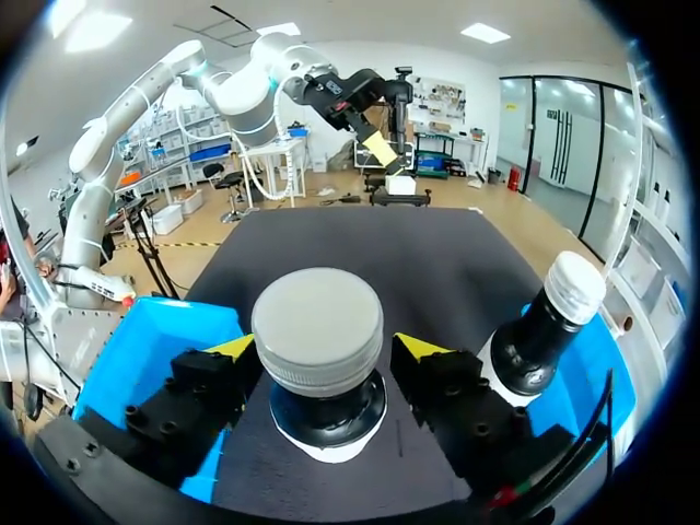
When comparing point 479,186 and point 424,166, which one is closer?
point 479,186

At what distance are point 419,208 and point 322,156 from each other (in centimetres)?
371.5

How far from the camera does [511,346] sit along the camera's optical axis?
104mm

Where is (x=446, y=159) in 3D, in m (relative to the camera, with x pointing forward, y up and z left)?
(3.607, 1.761, -1.992)

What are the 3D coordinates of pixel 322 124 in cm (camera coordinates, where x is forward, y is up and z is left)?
(366.9, 236.5, 26.8)

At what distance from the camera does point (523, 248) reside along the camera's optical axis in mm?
1745

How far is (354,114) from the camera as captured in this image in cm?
25.3

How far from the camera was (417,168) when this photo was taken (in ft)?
11.760

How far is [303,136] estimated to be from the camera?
2.886 m

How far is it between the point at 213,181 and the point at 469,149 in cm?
457.7

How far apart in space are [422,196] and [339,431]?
2.587 m

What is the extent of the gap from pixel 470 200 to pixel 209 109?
4.646 m

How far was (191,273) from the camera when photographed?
62.65 inches

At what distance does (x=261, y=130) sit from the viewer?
0.392 meters

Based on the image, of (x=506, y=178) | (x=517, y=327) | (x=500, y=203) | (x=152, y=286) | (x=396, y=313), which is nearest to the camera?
(x=517, y=327)

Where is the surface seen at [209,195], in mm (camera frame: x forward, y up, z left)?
(3198, 968, 2028)

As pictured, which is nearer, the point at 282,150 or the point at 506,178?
the point at 282,150

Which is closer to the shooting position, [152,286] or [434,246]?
[434,246]

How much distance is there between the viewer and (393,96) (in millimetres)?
1923

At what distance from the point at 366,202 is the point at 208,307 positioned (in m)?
2.563

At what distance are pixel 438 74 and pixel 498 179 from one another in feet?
7.573

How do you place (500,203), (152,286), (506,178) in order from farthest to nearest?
(506,178)
(500,203)
(152,286)

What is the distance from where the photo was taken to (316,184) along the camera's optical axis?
3.284 m
